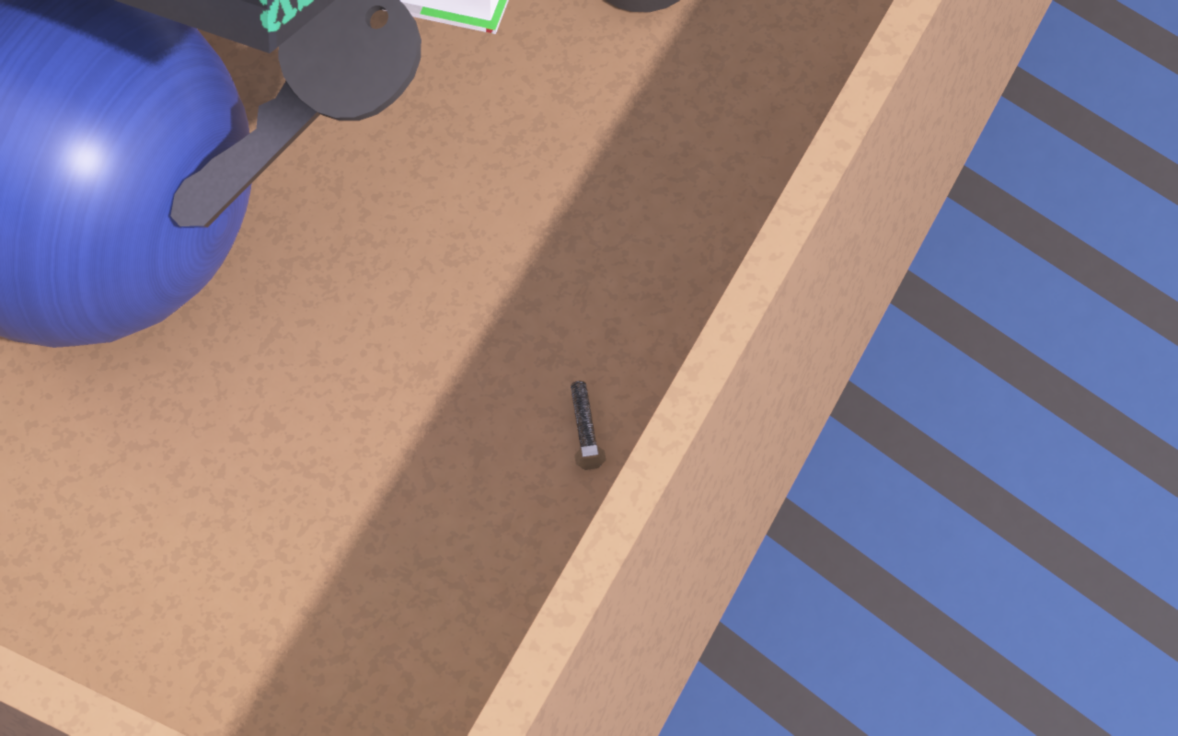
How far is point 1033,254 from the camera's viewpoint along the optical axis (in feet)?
1.479

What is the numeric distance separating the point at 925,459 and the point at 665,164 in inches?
3.13

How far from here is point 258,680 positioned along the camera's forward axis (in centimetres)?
40.8

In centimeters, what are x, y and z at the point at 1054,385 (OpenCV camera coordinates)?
(8.4, 0.3, 43.5)

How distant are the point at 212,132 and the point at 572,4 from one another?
10.1 centimetres

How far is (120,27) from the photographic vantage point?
0.406 m

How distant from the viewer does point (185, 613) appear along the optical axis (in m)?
0.416

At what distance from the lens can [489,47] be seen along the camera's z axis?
0.480 meters

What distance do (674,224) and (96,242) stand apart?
4.43 inches

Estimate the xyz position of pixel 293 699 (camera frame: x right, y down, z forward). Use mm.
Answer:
(-50, 56, 406)

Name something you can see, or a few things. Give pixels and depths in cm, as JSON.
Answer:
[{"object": "bolt", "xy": [585, 430], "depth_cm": 42.7}]

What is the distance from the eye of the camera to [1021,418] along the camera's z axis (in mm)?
432

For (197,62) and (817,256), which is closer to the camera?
(817,256)

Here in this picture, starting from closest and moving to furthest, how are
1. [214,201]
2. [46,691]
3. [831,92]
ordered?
[46,691]
[214,201]
[831,92]

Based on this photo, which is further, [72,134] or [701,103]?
[701,103]

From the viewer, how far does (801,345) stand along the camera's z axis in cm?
38.9

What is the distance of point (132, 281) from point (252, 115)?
75 millimetres

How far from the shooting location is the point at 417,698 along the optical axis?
15.94 inches
